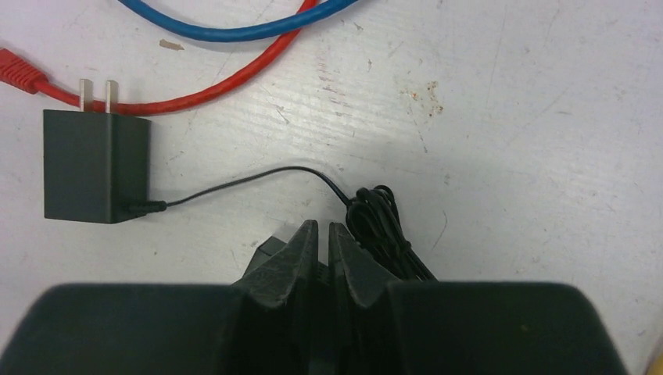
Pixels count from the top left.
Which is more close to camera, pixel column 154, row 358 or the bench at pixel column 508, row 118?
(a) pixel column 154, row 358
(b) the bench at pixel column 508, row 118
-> a
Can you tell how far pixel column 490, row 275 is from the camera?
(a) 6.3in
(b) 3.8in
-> a
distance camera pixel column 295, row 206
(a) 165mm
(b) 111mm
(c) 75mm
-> a
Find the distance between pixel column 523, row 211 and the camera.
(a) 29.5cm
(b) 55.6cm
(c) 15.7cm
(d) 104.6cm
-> c
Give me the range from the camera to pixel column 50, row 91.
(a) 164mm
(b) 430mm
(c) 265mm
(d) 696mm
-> a
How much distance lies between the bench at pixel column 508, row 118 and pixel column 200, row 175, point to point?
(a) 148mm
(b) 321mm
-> a
